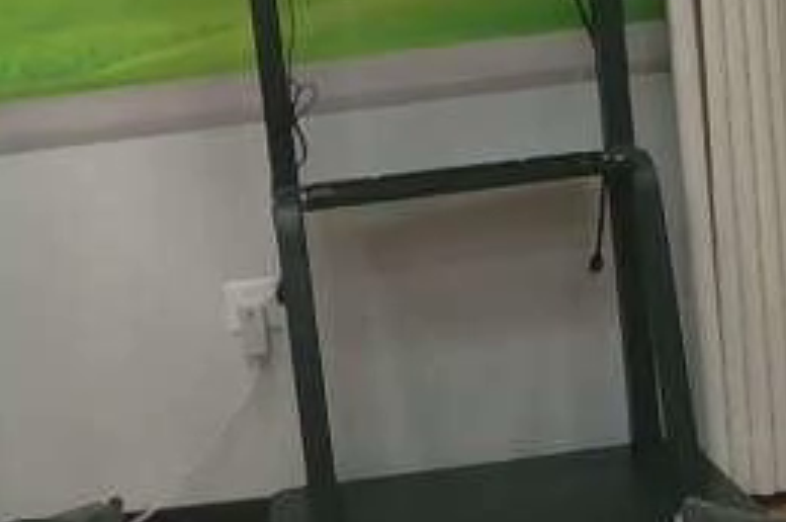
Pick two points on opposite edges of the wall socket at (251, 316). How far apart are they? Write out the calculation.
Physical size ≈ 13.2 cm
Edge pixels: (249, 281), (255, 360)
Size in pixels = √((255 - 249)² + (360 - 281)²) = 79 px
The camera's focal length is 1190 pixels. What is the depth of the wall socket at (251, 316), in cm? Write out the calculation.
Depth = focal length × physical size / size in pixels = 1190 × 13.2 / 79 = 198.8 cm
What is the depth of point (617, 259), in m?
1.886
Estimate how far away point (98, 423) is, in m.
2.037
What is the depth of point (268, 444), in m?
2.041
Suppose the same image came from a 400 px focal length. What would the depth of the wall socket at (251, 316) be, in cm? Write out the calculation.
Depth = focal length × physical size / size in pixels = 400 × 13.2 / 79 = 66.8 cm
